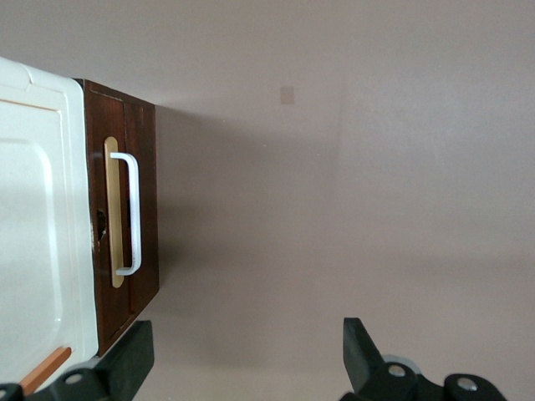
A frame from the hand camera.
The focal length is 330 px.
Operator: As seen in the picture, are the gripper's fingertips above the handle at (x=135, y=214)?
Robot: no
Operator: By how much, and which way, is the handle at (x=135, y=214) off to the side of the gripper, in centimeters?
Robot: 17.1 centimeters to the left
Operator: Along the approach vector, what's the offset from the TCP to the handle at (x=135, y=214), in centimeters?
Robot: 28.3 centimeters
